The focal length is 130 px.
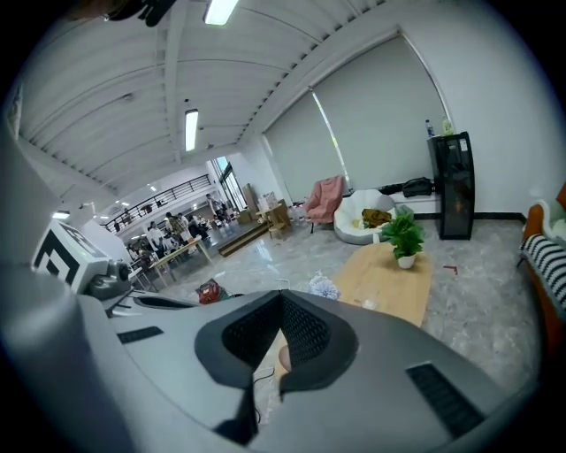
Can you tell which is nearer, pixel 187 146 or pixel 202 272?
pixel 187 146

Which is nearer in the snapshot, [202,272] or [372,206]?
[372,206]

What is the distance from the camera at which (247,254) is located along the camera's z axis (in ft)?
9.527

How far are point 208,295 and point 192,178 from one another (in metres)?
5.053

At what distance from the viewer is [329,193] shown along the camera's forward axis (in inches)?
94.74

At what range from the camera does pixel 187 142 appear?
1968mm

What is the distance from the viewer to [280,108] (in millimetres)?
2278

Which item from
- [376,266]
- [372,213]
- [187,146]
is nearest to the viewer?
[376,266]

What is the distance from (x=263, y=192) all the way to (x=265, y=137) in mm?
1628

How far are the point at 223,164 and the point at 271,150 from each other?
2463 millimetres

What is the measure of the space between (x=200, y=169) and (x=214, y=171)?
594 millimetres

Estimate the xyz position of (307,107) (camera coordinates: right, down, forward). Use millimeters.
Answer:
(499, -2249, 2039)

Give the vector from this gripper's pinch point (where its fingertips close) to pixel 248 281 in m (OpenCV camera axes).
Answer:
(-0.488, 0.792, 1.782)

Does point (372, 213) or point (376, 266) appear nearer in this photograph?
point (376, 266)

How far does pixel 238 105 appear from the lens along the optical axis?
209.9cm

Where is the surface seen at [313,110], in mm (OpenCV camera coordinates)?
(600, -2139, 1993)

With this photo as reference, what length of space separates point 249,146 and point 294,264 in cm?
352.2

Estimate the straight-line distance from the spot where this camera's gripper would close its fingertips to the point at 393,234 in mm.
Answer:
686

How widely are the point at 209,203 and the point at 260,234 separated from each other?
269.5cm

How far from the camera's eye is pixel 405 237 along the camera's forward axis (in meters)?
0.507

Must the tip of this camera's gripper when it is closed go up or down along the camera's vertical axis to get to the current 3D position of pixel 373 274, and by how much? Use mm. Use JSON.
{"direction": "down", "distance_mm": 222}

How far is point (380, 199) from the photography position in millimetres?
1623

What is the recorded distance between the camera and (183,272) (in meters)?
3.260

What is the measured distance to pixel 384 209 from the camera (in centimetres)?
155.9

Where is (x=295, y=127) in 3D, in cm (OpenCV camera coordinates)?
(31.2, -207.2, 246.4)

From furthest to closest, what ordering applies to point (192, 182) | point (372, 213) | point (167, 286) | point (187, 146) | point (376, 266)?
point (192, 182) → point (167, 286) → point (187, 146) → point (372, 213) → point (376, 266)

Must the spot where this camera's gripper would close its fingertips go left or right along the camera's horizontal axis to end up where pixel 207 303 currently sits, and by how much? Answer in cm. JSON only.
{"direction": "left", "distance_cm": 71.3}
